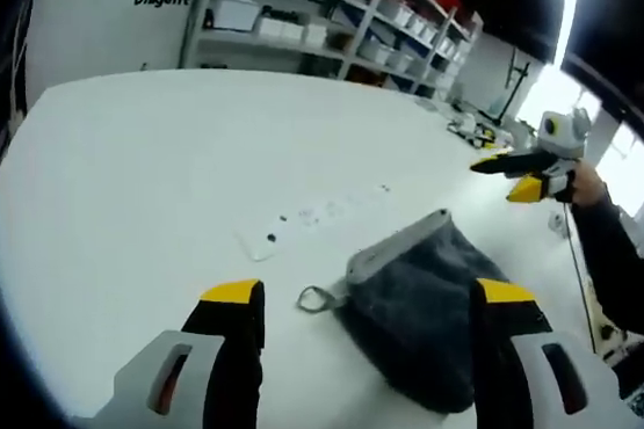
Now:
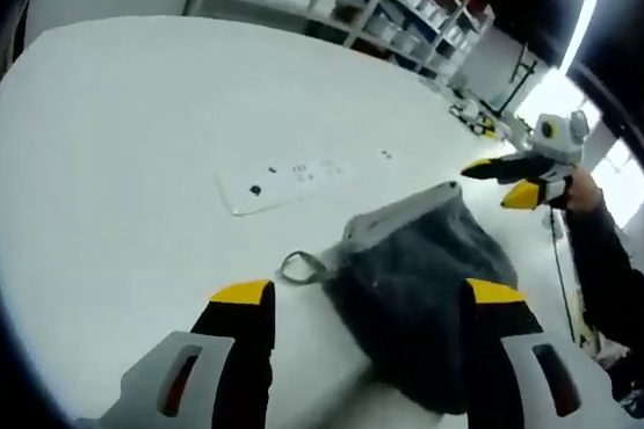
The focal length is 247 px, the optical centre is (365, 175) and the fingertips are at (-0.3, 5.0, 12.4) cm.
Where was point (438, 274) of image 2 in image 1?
[427, 296]
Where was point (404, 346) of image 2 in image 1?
[402, 358]
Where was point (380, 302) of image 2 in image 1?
[377, 324]
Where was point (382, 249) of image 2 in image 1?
[376, 281]
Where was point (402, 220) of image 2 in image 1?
[395, 253]
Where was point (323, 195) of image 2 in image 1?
[328, 236]
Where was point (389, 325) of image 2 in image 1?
[387, 341]
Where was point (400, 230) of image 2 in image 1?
[393, 261]
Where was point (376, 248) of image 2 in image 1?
[371, 280]
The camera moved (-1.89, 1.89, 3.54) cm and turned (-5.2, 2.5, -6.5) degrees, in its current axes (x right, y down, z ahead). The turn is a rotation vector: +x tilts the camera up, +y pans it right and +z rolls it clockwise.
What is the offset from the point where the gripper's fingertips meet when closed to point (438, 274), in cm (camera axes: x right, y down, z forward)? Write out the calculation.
Match in image 1: (427, 296)
Lens distortion: significant, but it mostly cancels in the depth
With the camera's turn undone = (427, 296) rotated by (5.2, -2.5, 6.5) degrees = (401, 274)
Shift in x = 401 - 438 = -37 px
Pixels from centre = 401 - 365 = 36 px
Depth = (focal length * move right - pixels from centre * move ahead) / shift = (247 * (-1.89) - 36 * 3.54) / (-37) = (-466.83 - 127.44) / (-37) = -594.27 / (-37) = 16.1 cm
Right of the camera: about 5.2 cm
Down from the camera: about 7.1 cm
From the fingertips = (right, down, depth) - fingertips = (5.2, 7.1, 16.1) - (-0.3, 5.0, 12.4) = (5.5, 2.1, 3.7) cm
Between the fingers? no
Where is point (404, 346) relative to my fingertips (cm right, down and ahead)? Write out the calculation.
Match in image 1: (402, 358)
Lens distortion: too large to triangulate
Depth by eye: about 12.9 cm
Right of the camera: about 2.5 cm
Down from the camera: about 11.0 cm
From the fingertips = (right, down, depth) - fingertips = (2.5, 11.0, 12.9) - (-0.3, 5.0, 12.4) = (2.8, 6.0, 0.5) cm
Between the fingers? no
